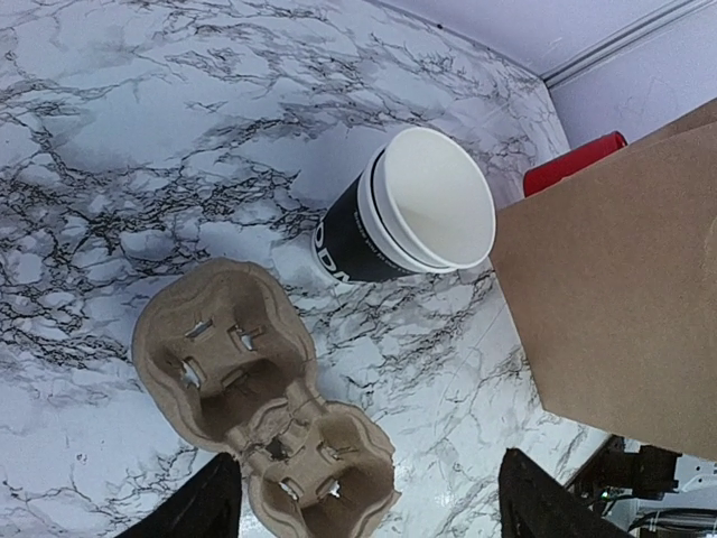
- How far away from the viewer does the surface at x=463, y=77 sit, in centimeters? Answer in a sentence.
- From where the picture was taken, the surface at x=463, y=77 is about 49.0 cm away.
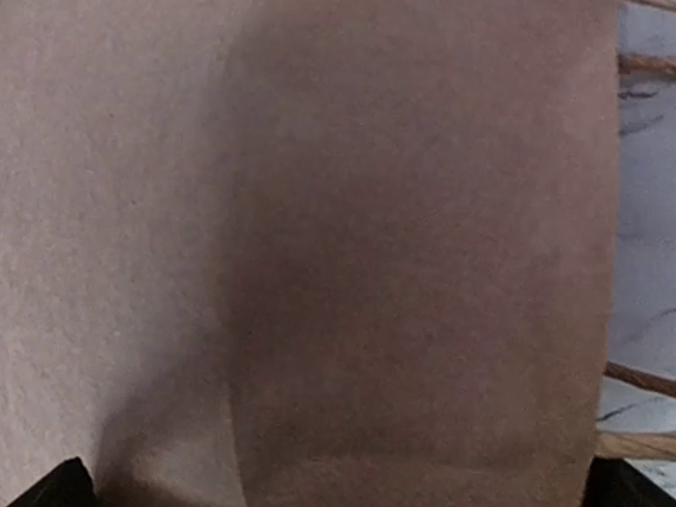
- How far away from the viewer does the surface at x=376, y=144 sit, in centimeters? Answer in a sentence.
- From where the picture was taken, the surface at x=376, y=144 is about 11.4 cm away.
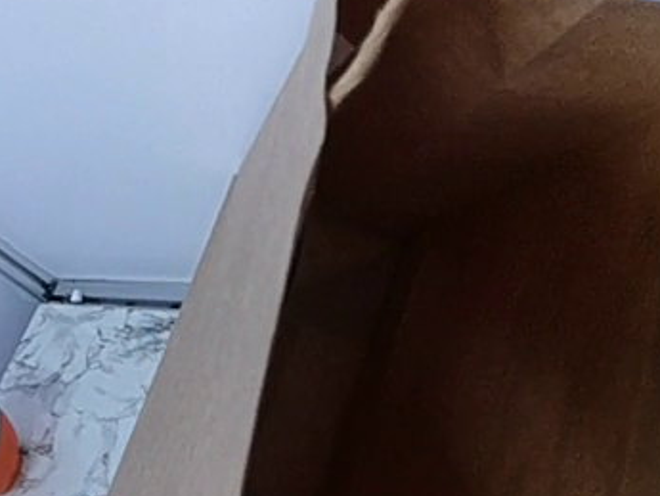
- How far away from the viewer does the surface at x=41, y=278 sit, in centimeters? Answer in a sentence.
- From where the picture was taken, the surface at x=41, y=278 is about 77.1 cm away.
